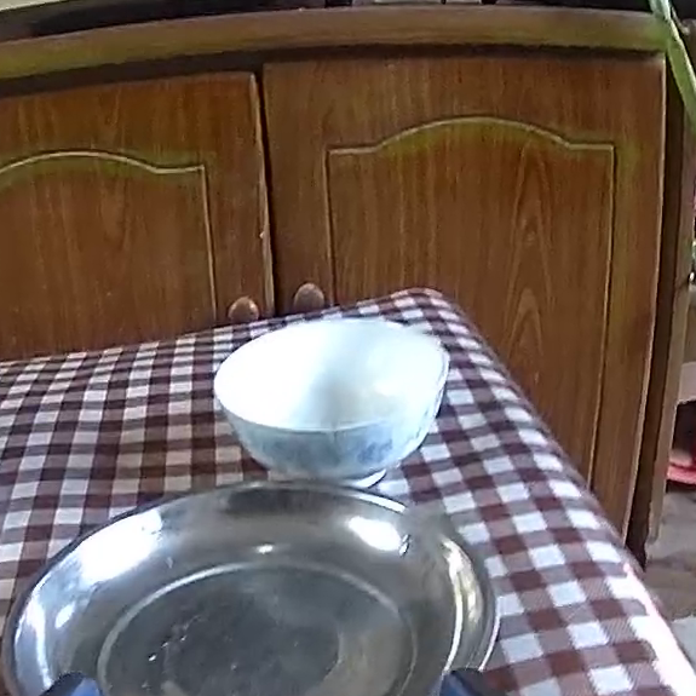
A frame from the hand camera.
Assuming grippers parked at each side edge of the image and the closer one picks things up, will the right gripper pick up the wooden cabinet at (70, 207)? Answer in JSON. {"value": "no"}
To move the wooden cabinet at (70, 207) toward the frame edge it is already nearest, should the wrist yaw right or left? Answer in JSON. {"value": "right"}
